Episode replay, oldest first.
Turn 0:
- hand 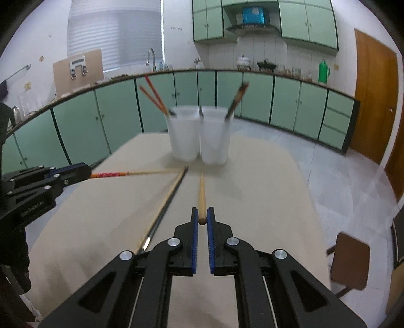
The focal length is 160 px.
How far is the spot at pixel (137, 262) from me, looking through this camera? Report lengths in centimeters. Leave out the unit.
6.8
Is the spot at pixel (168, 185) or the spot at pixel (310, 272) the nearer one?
spot at pixel (310, 272)
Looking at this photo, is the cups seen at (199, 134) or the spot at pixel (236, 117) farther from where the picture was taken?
spot at pixel (236, 117)
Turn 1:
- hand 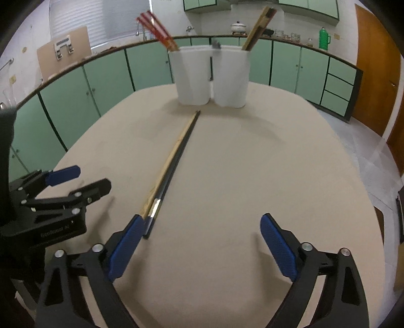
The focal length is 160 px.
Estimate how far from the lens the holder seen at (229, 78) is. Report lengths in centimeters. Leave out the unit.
23.7
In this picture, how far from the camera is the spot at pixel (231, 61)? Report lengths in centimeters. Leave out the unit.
20.9
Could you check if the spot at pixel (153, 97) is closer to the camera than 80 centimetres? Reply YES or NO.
YES
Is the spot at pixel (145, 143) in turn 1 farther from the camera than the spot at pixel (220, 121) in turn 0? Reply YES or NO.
NO
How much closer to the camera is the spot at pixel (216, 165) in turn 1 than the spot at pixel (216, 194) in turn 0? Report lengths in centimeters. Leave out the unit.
11.7
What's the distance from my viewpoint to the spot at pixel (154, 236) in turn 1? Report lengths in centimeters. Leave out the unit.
12.7
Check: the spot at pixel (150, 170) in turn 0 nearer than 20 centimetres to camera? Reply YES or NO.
NO
